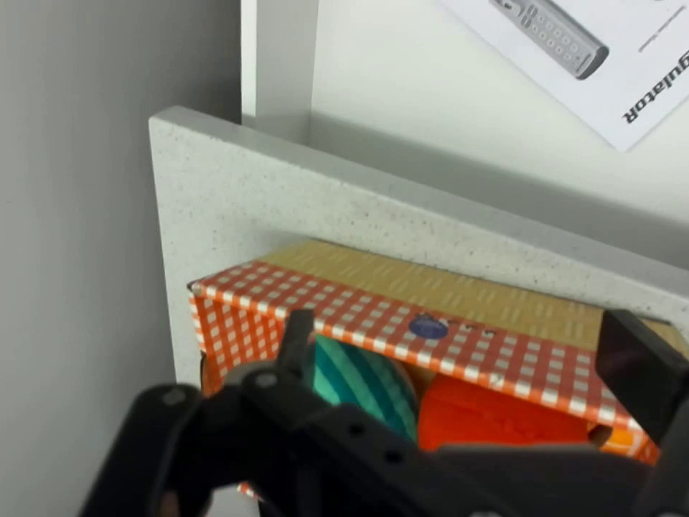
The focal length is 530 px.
The distance from the camera to point (99,457) is 57.6 centimetres.
In this image, the depth of point (64,383) is roughly 48.8 centimetres.
A string stretched from point (99,457) to point (146,399) would measure 55.3 centimetres.
In camera coordinates, point (6,362) has a depth of 41.8 centimetres.
The distance of point (156,302) from point (133,291) is about 4.5 centimetres.
From the camera, point (133,291) is more distant than point (146,399) by 43.0 centimetres.
Comparing point (156,302) with point (296,111), the nearer to the camera is point (296,111).
